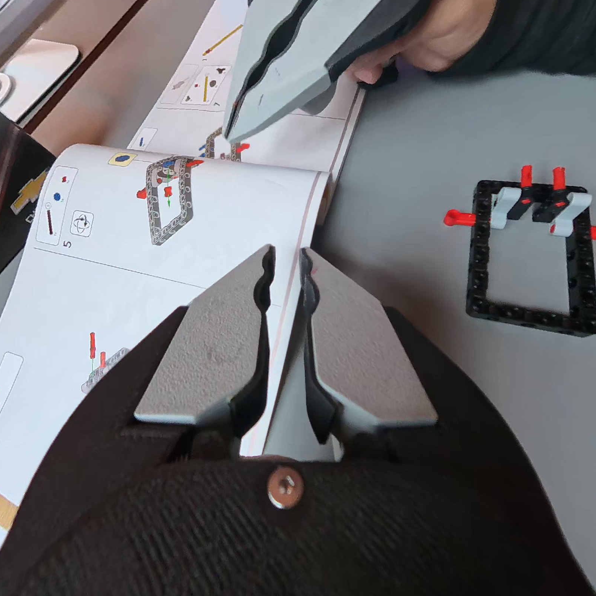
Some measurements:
What's the distance between the point at (82, 199) and the point at (443, 0) (mm)? Answer in a sentence. Answer: Between the point at (82, 199) and the point at (443, 0), the distance is 241 mm.
What is the distance between the point at (207, 119) and the point at (498, 480), measured point to point (mm)? Answer in a sentence. Answer: The point at (498, 480) lies at a distance from the point at (207, 119) of about 292 mm.
Are the camera and the point at (207, 119) separated by more than 100 mm? True or false? Answer: True
what depth is the point at (82, 199) at
Answer in mm. Answer in a sentence. Answer: From the lens, the point at (82, 199) is about 194 mm away.
Work out how far the point at (592, 483) is from the camera's viewpoint. Answer in mm. Answer in a sentence. Answer: From the viewpoint of this photo, the point at (592, 483) is 140 mm away.
How far away from the viewer does the point at (492, 296) sit (mm)? Answer in a sentence. Answer: The camera is separated from the point at (492, 296) by 171 mm.
